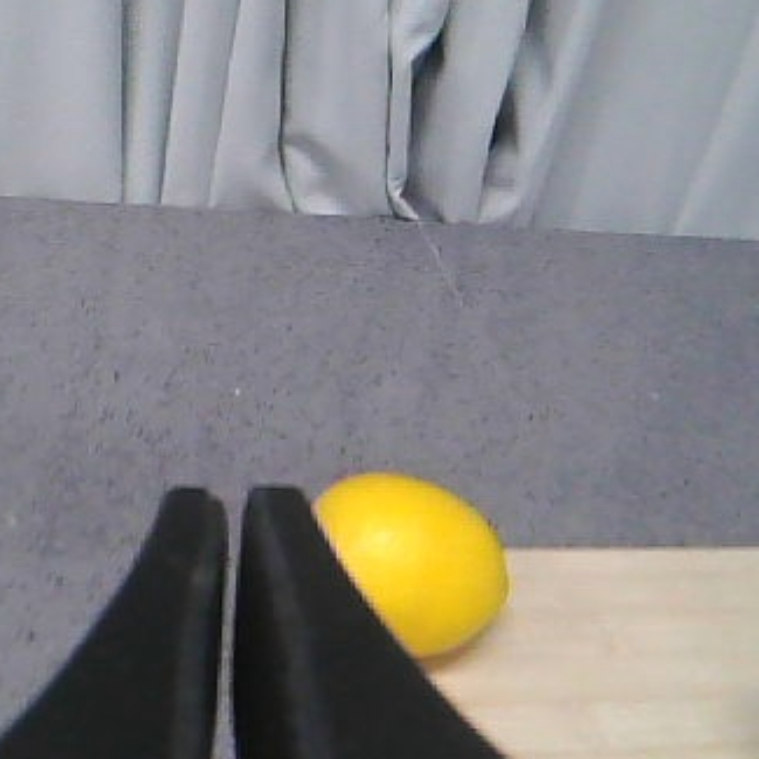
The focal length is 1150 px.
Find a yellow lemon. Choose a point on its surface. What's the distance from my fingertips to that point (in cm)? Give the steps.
Where the fingertips would meet: at (233, 570), depth ~ 11.6 cm
Yellow lemon: at (414, 547), depth ~ 42.6 cm
Forward = object depth - fingertip depth = 42.6 - 11.6 = 31.0 cm
Right of the fingertips ~ 6.6 cm
Down from the fingertips ~ 7.9 cm
Total distance = sqrt(forward**2 + right**2 + down**2) = sqrt(31.0**2 + 6.6**2 + 7.9**2) = 32.7 cm
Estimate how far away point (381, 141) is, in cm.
75.7
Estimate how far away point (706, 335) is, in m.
0.732
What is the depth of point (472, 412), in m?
0.628
